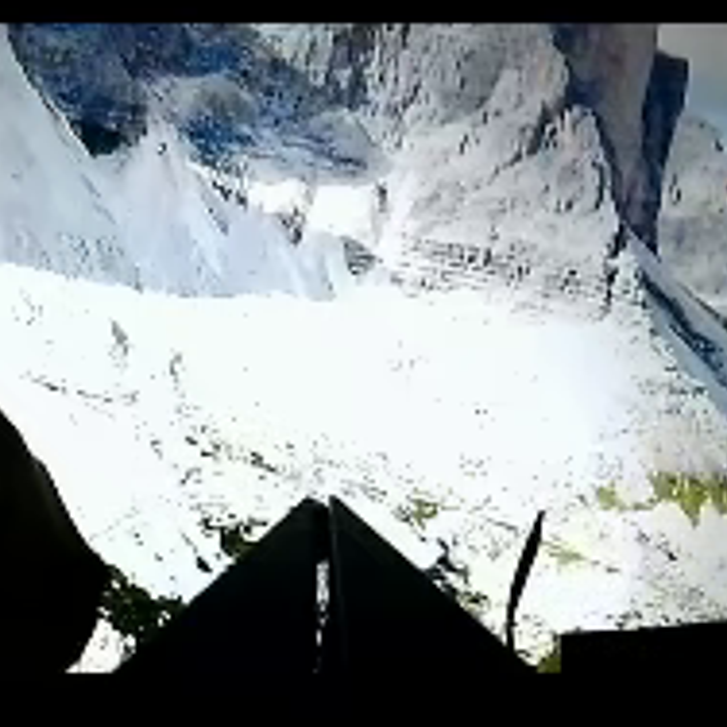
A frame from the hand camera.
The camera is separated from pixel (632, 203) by fifty-eight centimetres.
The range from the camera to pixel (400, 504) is fifty-two centimetres.
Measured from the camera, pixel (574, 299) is fifty-six centimetres away.
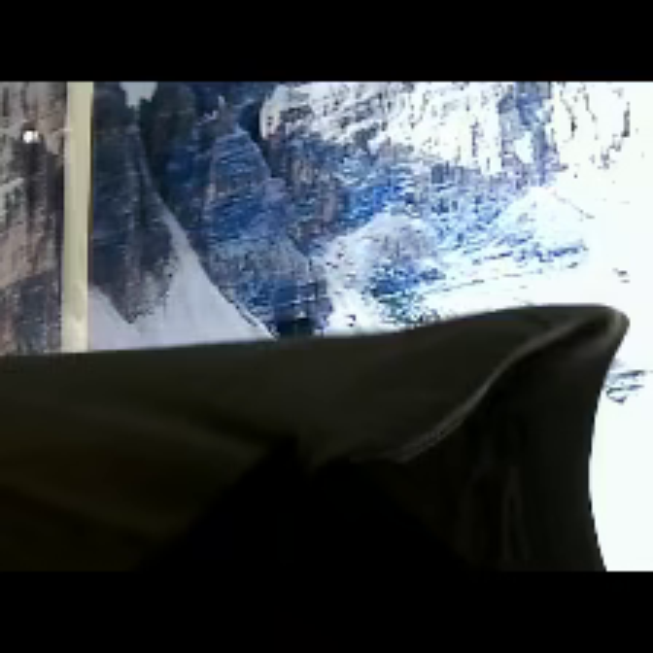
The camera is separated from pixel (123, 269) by forty-seven centimetres.
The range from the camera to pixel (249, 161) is forty-three centimetres.
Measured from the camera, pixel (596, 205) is thirty-three centimetres away.
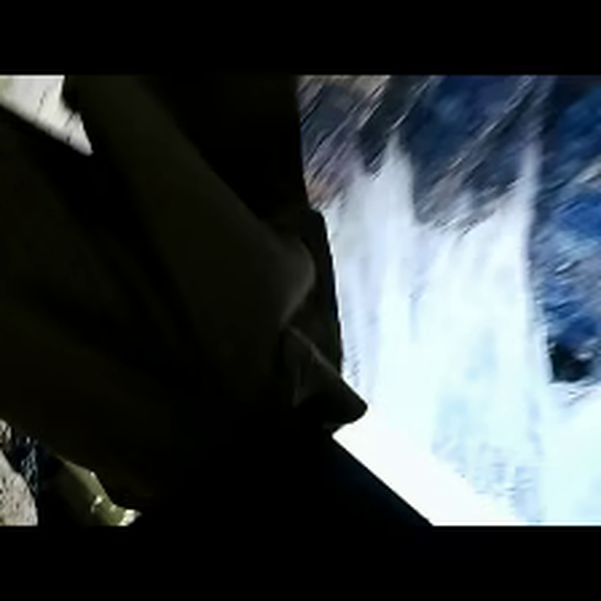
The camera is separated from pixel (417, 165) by forty centimetres.
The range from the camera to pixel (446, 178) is thirty-nine centimetres.
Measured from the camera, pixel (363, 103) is forty-two centimetres away.
